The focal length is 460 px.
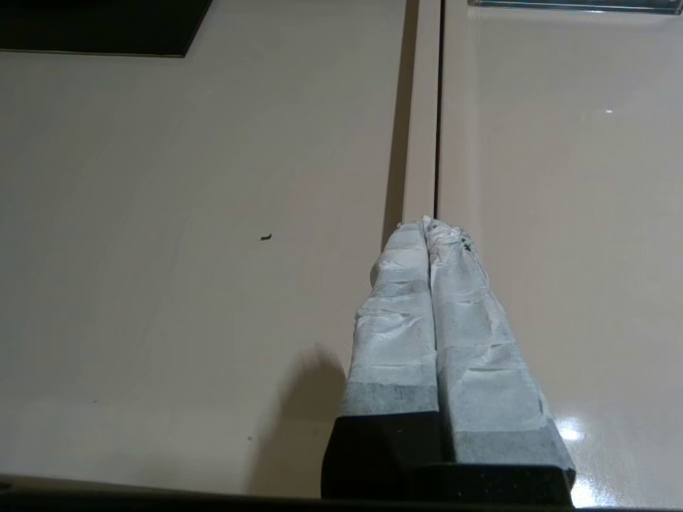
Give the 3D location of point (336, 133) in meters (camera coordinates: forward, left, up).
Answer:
(0.288, 0.002, 0.077)

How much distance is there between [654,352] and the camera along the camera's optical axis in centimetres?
20.1

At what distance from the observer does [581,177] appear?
0.252m

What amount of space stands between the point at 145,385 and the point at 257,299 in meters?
0.064

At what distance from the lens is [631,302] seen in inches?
8.41

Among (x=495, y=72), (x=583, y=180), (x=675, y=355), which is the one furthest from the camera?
(x=495, y=72)

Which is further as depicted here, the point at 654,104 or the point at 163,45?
the point at 163,45

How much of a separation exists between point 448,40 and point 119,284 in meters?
0.257

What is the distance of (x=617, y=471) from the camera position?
18.0cm

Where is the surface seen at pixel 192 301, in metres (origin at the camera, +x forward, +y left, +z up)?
(0.243, 0.076, -0.024)

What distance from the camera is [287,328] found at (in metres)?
0.230

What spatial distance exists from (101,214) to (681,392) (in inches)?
12.42

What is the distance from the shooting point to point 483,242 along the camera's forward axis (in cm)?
24.1

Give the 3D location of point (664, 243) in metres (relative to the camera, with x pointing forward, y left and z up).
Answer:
(0.226, -0.172, 0.007)

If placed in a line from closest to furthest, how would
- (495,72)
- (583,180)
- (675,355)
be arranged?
(675,355), (583,180), (495,72)

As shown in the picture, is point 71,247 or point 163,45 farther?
point 163,45

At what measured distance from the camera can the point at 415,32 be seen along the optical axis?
325 millimetres

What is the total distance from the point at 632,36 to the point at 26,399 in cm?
42.4

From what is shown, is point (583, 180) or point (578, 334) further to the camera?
point (583, 180)

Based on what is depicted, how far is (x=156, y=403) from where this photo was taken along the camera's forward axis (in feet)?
0.720

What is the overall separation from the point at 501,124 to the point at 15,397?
0.296m

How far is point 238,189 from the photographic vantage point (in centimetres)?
27.5

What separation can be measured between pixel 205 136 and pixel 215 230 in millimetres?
73
